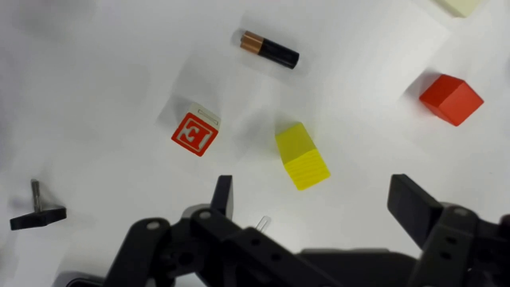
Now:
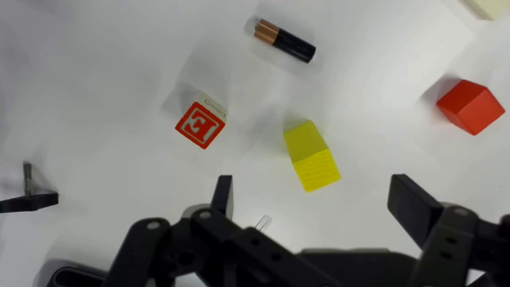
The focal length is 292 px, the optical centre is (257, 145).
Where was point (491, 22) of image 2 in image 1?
[464, 19]
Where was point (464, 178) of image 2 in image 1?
[453, 168]
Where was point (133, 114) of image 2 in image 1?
[132, 128]
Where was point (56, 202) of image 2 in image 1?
[65, 217]
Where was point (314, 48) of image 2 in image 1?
[297, 54]
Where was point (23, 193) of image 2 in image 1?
[32, 210]
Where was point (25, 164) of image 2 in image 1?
[33, 182]
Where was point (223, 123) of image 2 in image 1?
[216, 131]
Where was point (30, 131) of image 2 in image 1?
[36, 150]
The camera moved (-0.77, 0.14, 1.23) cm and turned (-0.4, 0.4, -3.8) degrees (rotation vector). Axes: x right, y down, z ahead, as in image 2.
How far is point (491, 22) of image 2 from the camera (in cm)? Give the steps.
In image 1: (464, 19)
Lens distortion: small
Corrected for the turn = (464, 19) rotated by (0.4, -0.4, 3.8) degrees = (469, 31)
Shift in x = 469 - 491 = -22 px
Pixels from centre = 469 - 257 = 212 px
Depth = (focal length * move right - pixels from centre * move ahead) / shift = (292 * (-0.77) - 212 * 1.23) / (-22) = (-224.84 - 260.76) / (-22) = -485.6 / (-22) = 22.1 cm
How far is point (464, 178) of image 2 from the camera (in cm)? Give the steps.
In image 1: (453, 168)
Lens distortion: small
Corrected for the turn = (453, 168) rotated by (0.4, -0.4, 3.8) degrees = (448, 179)
Shift in x = 448 - 464 = -16 px
Pixels from centre = 448 - 257 = 191 px
Depth = (focal length * move right - pixels from centre * move ahead) / shift = (292 * (-0.77) - 191 * 1.23) / (-16) = (-224.84 - 234.93) / (-16) = -459.77 / (-16) = 28.7 cm
